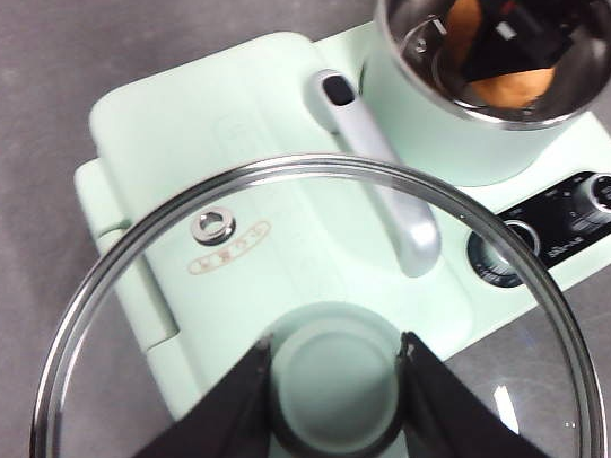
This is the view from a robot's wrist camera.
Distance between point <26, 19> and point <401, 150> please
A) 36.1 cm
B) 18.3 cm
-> A
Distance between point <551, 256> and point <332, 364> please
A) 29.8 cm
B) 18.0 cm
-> A
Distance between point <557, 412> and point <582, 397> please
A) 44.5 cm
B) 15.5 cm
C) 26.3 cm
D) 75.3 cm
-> C
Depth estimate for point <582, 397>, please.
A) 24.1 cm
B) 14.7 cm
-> B
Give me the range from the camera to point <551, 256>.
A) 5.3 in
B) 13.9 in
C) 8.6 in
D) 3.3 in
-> B
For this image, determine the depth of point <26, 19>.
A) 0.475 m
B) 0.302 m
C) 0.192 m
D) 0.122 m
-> A
